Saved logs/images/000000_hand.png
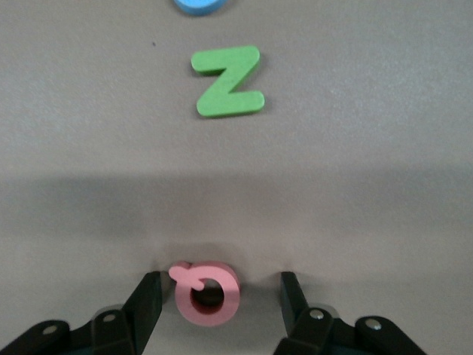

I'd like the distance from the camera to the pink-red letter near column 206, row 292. 151 mm
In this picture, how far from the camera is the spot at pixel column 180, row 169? 146 mm
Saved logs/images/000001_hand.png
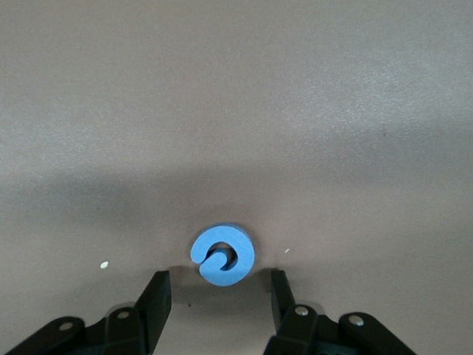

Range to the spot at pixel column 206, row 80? 148 mm
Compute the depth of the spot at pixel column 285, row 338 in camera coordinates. 92 mm
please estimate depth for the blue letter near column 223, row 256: 149 mm
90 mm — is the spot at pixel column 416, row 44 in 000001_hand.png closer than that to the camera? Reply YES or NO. NO
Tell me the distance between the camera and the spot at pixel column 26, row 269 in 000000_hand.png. 155 mm
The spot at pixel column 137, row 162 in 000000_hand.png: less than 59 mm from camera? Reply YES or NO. NO
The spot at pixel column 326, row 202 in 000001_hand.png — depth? 152 mm
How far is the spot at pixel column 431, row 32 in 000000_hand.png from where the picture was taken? 135 mm
